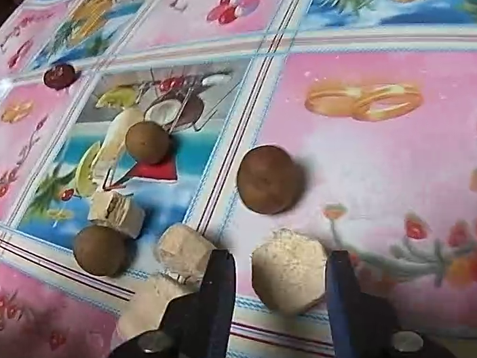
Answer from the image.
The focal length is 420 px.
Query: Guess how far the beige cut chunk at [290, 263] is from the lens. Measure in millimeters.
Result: Looks like 134 mm.
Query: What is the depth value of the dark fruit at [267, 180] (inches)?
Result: About 5.9 in from the camera.
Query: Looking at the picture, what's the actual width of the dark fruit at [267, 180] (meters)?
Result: I'd say 0.025 m.
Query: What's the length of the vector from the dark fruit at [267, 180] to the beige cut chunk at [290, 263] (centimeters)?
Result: 3.2 cm or so.
